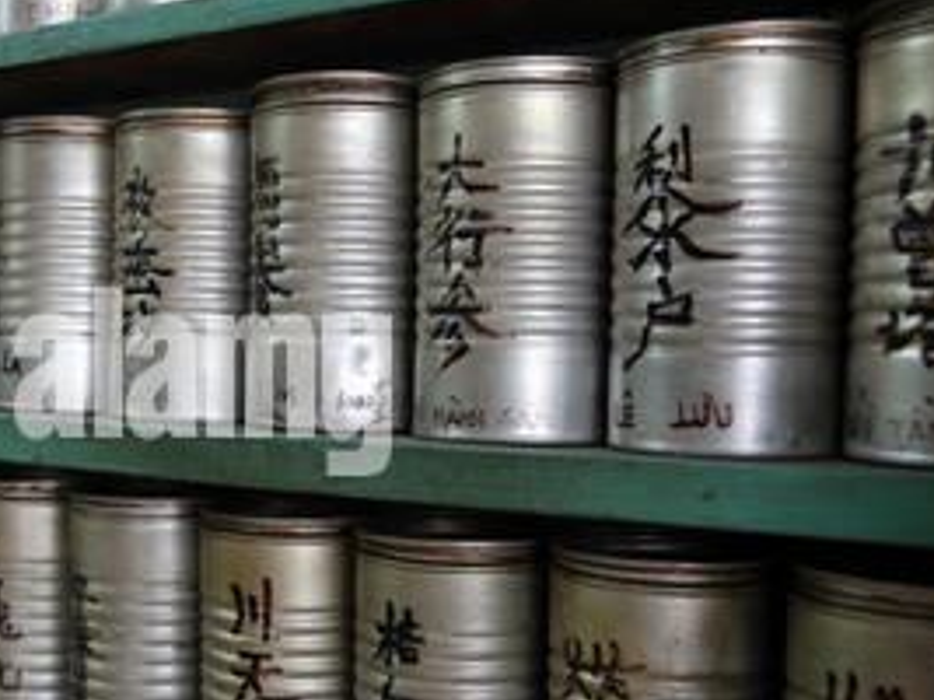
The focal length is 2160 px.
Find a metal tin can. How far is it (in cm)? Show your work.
Location: (729, 243)
Opposite edges: (718, 453), (739, 26)
Size in the image = √((739 − 718)² + (453 − 26)²) = 428 px
Real size ≈ 17.3 cm
Depth = focal length × real size ÷ size in the image = 2160 × 17.3 ÷ 428 = 87.3 cm
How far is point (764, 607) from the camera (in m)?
0.897
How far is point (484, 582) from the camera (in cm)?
95.1
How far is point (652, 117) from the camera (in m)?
0.896
